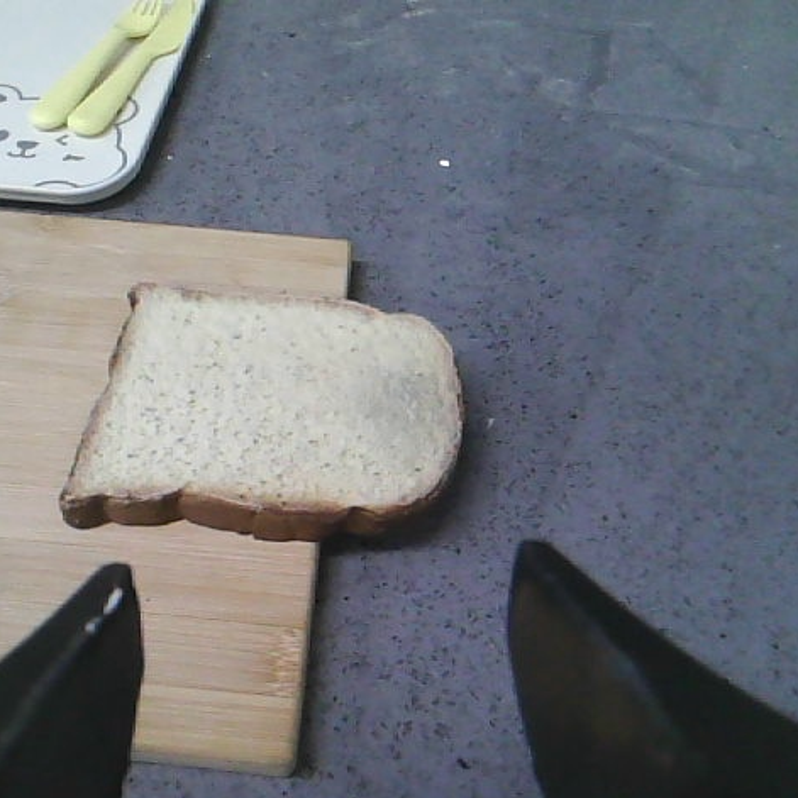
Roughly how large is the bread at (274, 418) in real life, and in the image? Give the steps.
Actual size ≈ 13.5 cm
Edge pixels: (96, 404), (459, 434)
Size in the image = √((459 − 96)² + (434 − 404)²) = 364 px
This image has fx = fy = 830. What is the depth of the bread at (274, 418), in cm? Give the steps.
Depth = focal length × actual size ÷ size in the image = 830 × 13.5 ÷ 364 = 30.8 cm
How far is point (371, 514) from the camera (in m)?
0.286
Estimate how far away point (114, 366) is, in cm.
32.3
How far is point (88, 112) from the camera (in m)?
0.475
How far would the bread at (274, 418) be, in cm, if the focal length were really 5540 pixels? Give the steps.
Depth = focal length × actual size ÷ size in the image = 5540 × 13.5 ÷ 364 = 205.5 cm
